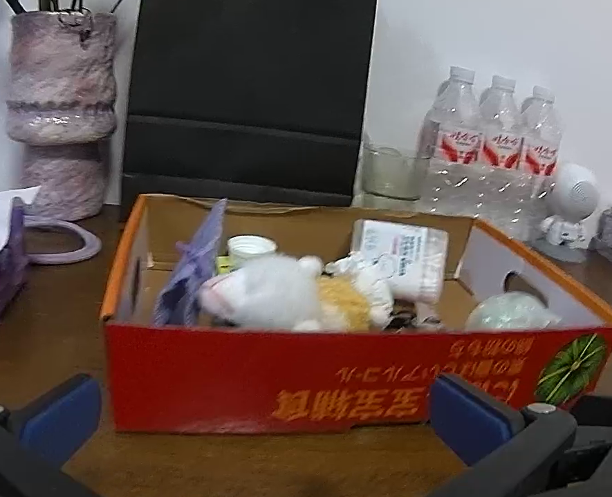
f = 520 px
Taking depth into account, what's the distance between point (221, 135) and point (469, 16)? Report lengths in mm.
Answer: About 372 millimetres
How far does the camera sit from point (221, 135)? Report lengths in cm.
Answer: About 53.2 centimetres
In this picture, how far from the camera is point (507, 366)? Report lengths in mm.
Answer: About 287 millimetres
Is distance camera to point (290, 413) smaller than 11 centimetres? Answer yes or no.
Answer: No
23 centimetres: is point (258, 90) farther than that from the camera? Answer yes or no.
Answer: Yes
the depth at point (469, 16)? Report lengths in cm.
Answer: About 61.5 centimetres
